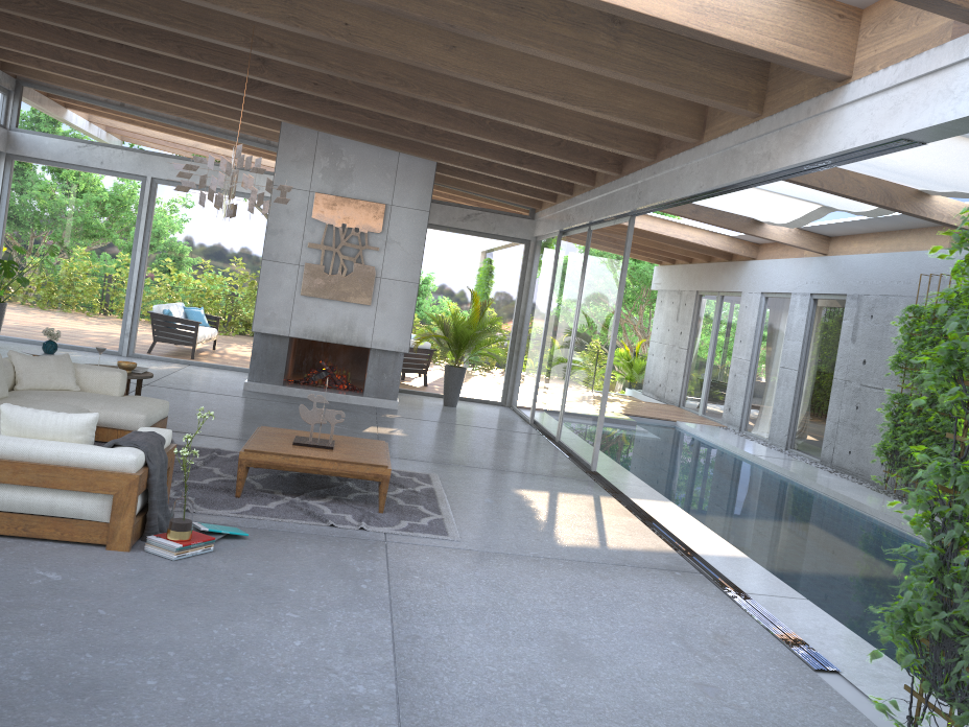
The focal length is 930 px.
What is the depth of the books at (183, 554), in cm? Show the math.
Endpoints: (144, 549), (212, 550)
Real size ≈ 37.7 cm
Size in the image = √((212 − 144)² + (550 − 549)²) = 68 px
Depth = focal length × real size ÷ size in the image = 930 × 37.7 ÷ 68 = 515.6 cm
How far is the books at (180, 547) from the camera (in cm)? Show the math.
Endpoints: (146, 543), (213, 544)
Real size ≈ 37.1 cm
Size in the image = √((213 − 146)² + (544 − 543)²) = 67 px
Depth = focal length × real size ÷ size in the image = 930 × 37.1 ÷ 67 = 515.0 cm
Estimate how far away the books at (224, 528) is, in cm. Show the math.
Endpoints: (194, 526), (247, 533)
Real size ≈ 31.6 cm
Size in the image = √((247 − 194)² + (533 − 526)²) = 53 px
Depth = focal length × real size ÷ size in the image = 930 × 31.6 ÷ 53 = 554.5 cm
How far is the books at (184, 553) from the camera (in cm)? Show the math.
Endpoints: (143, 549), (213, 549)
Real size ≈ 38.1 cm
Size in the image = 213 − 143 = 70 px
Depth = focal length × real size ÷ size in the image = 930 × 38.1 ÷ 70 = 506.2 cm
